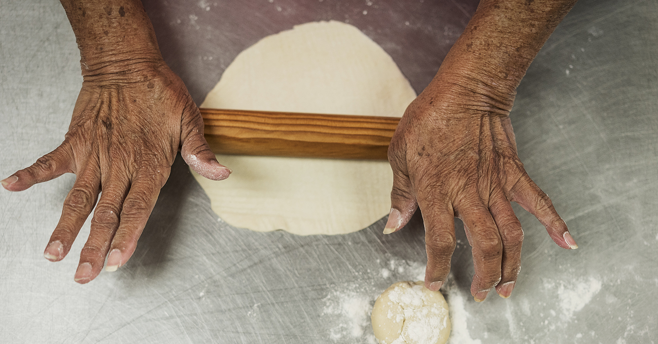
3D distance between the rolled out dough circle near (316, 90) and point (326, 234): 5.3 inches.
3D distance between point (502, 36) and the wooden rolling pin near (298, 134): 7.0 inches.
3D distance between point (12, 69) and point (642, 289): 24.3 inches.
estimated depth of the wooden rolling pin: 14.9 inches.
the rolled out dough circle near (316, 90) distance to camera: 16.6 inches.
